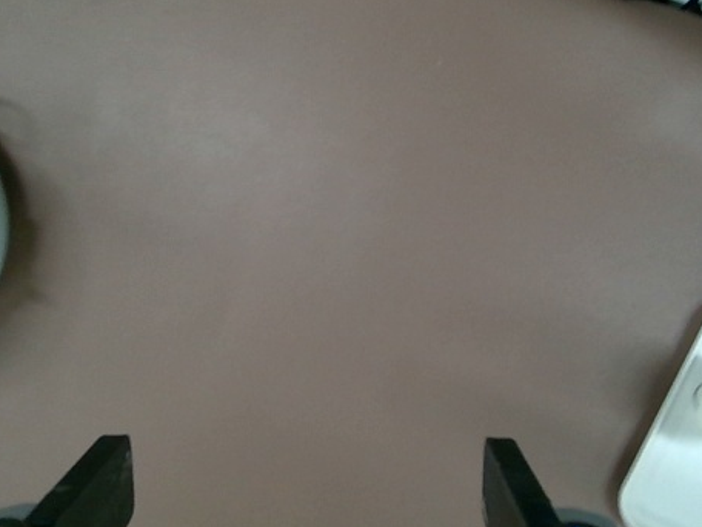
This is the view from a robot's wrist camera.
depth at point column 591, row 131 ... 20.2in
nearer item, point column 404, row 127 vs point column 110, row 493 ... point column 110, row 493
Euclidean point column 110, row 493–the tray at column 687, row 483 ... 20.8in
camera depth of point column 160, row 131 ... 21.7in
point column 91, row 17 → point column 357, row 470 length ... 19.3in
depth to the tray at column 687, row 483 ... 20.3in
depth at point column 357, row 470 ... 21.6in
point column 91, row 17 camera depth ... 21.7in
